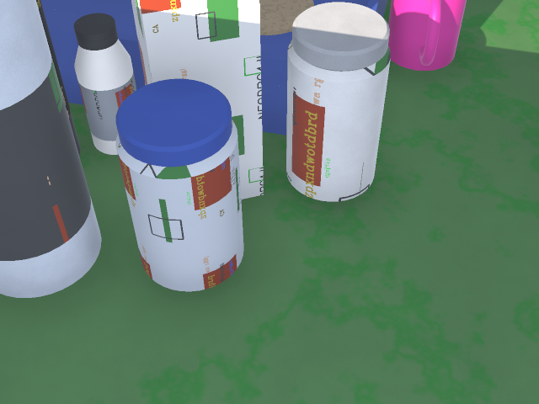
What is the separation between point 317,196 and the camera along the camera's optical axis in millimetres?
522

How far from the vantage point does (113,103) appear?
534 millimetres

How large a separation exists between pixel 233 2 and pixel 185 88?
0.059m

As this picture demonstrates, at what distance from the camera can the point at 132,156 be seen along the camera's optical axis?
39.3 cm

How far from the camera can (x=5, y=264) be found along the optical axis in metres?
0.445

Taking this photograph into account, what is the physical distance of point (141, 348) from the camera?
0.442 metres

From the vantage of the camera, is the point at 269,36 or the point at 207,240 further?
the point at 269,36

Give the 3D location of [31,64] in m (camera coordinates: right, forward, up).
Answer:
(-0.127, 0.368, 0.073)

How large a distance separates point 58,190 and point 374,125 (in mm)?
217

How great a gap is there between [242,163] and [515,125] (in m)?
0.250

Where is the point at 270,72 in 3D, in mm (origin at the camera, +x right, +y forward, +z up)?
(1, 544, 102)

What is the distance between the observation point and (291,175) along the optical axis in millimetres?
529

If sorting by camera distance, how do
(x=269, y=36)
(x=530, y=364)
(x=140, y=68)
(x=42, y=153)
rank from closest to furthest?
(x=42, y=153), (x=530, y=364), (x=140, y=68), (x=269, y=36)

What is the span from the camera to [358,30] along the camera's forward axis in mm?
449

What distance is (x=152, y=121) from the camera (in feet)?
1.294

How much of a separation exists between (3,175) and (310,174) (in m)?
0.216

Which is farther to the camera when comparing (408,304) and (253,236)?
(253,236)

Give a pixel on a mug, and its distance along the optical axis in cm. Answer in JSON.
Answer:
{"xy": [415, 30], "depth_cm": 62.2}
